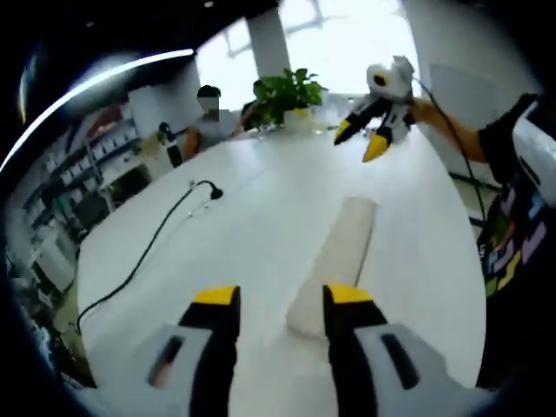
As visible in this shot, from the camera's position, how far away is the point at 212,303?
0.281 ft

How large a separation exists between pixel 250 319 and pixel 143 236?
1.252ft

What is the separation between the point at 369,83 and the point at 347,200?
8.88 inches

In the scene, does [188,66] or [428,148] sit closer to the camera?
[428,148]

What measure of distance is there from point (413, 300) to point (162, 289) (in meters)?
0.368

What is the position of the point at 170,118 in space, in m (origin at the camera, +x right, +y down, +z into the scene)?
(-3.020, -2.367, 3.793)

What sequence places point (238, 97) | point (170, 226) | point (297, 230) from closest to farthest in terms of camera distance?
point (297, 230) < point (170, 226) < point (238, 97)

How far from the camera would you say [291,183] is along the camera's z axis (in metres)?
0.452

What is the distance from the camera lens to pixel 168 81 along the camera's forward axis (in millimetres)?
3347

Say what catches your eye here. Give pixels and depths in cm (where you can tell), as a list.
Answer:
- pale cutlery case (335, 261)
- white table (261, 200): 41.3 cm

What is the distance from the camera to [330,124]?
3.326ft

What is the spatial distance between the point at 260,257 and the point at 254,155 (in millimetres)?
559

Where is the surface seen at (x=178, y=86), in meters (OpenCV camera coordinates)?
(-2.717, -3.125, 3.378)

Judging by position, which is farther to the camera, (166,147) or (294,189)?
(166,147)

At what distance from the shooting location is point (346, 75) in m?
1.804

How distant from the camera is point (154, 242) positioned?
0.344 metres

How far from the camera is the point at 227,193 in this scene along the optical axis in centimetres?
47.6

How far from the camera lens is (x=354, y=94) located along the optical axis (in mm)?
1925
